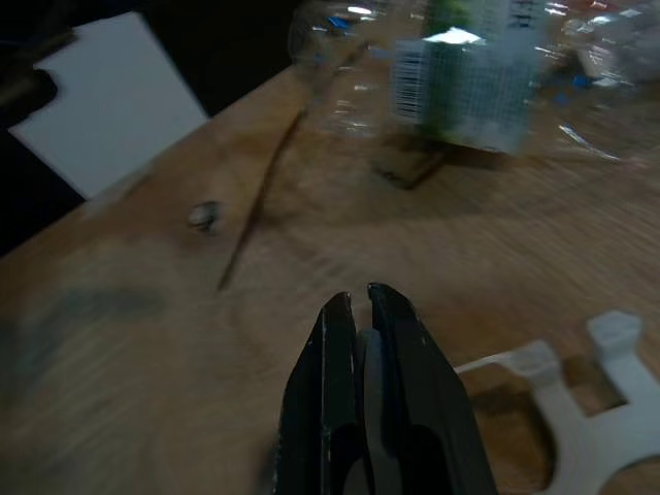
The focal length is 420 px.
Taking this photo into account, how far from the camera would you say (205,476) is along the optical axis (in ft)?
0.43

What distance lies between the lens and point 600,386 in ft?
0.35

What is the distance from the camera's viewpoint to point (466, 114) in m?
0.15

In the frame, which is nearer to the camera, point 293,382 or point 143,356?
point 293,382

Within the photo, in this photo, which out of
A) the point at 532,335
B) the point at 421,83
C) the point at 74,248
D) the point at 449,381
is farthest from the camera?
the point at 74,248

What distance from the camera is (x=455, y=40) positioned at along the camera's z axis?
14.2 cm

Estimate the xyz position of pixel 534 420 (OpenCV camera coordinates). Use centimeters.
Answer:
(5.4, 4.7, 10.7)

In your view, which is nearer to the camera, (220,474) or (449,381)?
(449,381)

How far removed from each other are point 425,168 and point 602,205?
0.07m

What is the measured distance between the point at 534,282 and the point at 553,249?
0.01 m

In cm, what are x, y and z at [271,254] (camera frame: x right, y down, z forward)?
(-2.5, 0.6, 18.7)

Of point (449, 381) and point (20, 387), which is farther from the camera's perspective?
point (20, 387)

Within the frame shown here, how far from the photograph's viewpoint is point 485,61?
141 mm

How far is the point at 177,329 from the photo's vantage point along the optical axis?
177 millimetres

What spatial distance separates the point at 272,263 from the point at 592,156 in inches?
5.21

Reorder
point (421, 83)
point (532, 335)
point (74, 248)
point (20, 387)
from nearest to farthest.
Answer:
point (532, 335) → point (421, 83) → point (20, 387) → point (74, 248)

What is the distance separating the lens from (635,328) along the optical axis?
0.360 ft

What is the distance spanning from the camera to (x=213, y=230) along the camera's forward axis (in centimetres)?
21.2

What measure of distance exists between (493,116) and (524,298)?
66 mm

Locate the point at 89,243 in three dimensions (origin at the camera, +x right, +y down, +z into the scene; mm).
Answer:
(-142, 2, 250)

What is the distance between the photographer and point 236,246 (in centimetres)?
19.8

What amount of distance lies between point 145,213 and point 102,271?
0.04 meters

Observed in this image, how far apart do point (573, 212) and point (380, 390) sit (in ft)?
0.36
